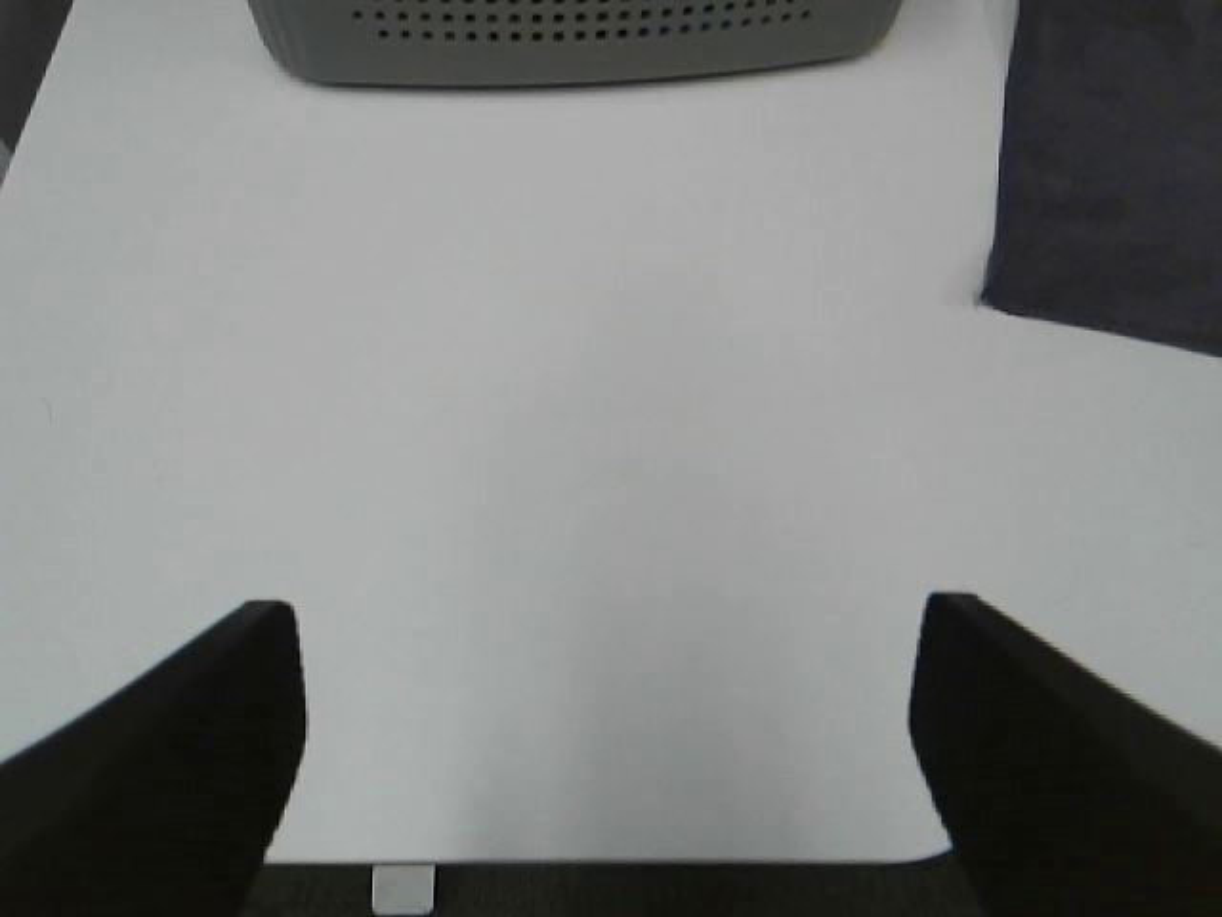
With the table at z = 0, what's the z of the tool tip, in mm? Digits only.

228

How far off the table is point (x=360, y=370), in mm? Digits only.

0

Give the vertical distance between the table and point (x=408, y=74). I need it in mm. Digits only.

16

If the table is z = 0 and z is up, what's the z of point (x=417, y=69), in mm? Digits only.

20

